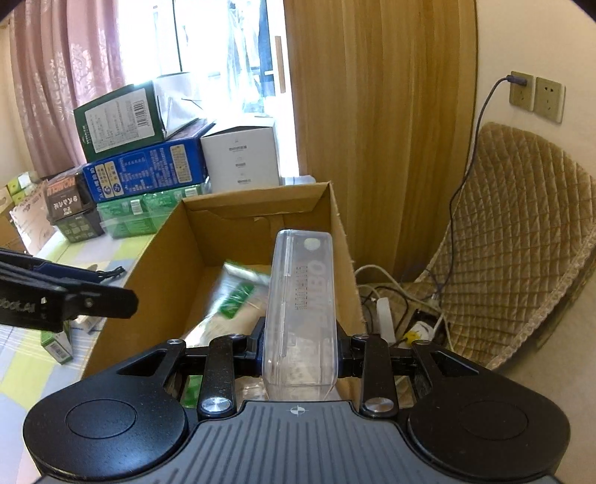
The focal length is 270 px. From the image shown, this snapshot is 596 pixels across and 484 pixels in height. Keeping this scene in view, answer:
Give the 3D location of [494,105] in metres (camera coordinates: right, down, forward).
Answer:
(0.499, -0.379, 0.478)

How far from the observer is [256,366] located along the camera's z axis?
92 millimetres

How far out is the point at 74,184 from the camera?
0.469 m

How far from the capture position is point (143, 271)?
10.51 inches

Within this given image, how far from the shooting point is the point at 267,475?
37mm

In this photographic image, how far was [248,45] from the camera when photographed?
4.797 feet

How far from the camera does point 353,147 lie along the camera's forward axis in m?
0.641

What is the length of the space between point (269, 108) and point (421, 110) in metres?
1.351

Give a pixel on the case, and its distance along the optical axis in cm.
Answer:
(302, 298), 11.2 cm

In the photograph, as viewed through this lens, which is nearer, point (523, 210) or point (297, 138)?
point (523, 210)

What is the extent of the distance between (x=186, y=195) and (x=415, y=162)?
1.902 ft

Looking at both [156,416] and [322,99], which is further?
[322,99]

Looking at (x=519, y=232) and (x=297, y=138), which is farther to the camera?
(x=297, y=138)

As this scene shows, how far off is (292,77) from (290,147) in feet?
0.595

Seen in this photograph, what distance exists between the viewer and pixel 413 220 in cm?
79.0

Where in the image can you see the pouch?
[238, 294]

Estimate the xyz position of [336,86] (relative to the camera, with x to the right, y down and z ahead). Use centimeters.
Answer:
(9.7, -39.0, 54.1)

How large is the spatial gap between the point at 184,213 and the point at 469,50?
2.532 feet

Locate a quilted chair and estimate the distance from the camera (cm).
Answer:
(522, 242), 41.8 cm

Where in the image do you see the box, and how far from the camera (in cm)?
(157,268), 29.4 cm

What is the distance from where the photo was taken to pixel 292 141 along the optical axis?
645 millimetres
